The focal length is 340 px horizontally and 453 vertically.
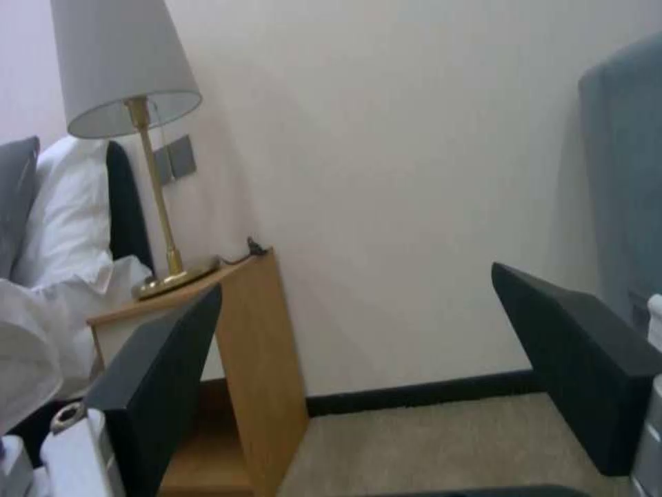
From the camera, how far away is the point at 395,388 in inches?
39.35

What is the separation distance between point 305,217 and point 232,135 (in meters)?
0.297

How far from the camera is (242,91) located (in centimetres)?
100.7

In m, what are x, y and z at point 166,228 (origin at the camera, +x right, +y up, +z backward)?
(-0.444, 0.034, -0.915)

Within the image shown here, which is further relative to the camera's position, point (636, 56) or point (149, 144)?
point (149, 144)

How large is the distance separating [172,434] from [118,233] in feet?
4.026

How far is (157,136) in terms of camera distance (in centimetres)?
112.2

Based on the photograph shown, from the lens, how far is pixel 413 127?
87.9 centimetres

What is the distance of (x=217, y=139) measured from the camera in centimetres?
105.7

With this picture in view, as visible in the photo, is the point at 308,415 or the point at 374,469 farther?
the point at 308,415

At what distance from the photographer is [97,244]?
40.89 inches

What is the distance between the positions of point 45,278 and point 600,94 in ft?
4.556

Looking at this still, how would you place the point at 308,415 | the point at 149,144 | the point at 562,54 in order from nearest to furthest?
the point at 562,54
the point at 149,144
the point at 308,415

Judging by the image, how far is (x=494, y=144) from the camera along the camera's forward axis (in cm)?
82.7

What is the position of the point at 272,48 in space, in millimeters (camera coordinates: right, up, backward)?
(-165, 417, -958)

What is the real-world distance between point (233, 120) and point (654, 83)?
972 millimetres

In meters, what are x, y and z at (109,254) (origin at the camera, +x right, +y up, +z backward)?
(-0.703, -0.023, -1.073)

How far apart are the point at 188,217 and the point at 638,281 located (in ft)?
3.759

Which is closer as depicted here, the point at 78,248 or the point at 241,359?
the point at 241,359

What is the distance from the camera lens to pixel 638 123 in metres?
0.606

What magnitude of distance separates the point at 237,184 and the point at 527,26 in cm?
83.0

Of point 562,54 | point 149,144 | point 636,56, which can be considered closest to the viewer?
point 636,56

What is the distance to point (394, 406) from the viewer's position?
1006mm
